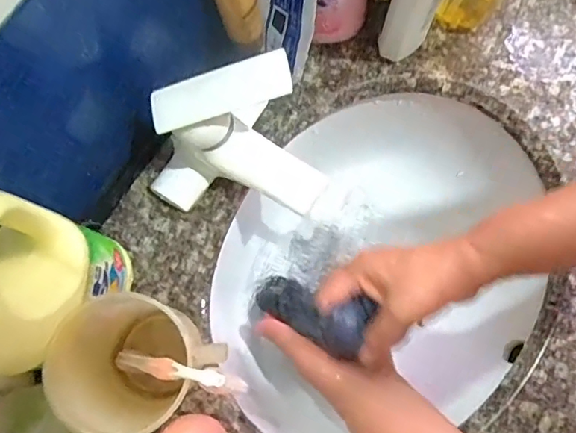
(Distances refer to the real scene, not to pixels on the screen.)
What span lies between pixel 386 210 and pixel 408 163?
5.9cm

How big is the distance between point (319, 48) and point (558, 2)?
9.42 inches

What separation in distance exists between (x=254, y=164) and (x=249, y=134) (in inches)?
1.12

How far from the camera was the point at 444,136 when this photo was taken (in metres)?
0.557

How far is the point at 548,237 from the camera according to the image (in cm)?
32.9

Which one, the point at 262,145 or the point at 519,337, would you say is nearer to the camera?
the point at 262,145

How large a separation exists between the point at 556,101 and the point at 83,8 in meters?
0.426

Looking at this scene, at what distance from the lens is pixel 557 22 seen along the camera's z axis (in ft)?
1.582

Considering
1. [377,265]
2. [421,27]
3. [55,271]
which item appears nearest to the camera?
[55,271]

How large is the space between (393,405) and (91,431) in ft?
0.705

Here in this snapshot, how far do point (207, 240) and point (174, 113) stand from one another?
0.412 feet

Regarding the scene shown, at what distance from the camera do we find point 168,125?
1.198ft

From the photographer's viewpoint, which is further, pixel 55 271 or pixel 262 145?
pixel 262 145

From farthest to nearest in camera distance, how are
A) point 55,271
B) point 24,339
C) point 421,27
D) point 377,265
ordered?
point 421,27 > point 377,265 > point 55,271 > point 24,339

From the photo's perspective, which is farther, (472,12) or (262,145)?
(472,12)

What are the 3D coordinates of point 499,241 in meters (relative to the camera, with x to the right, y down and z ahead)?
(0.145, 0.017, 0.342)

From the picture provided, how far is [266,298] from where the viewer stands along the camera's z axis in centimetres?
53.5

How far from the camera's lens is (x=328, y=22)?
0.441 meters

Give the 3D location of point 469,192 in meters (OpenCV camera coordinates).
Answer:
(0.207, -0.027, 0.566)

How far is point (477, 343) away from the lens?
1.627 feet

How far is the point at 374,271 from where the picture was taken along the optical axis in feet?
1.232

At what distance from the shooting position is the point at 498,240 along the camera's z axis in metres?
0.342

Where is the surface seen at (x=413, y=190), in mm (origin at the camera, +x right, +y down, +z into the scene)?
(147, -30, 581)
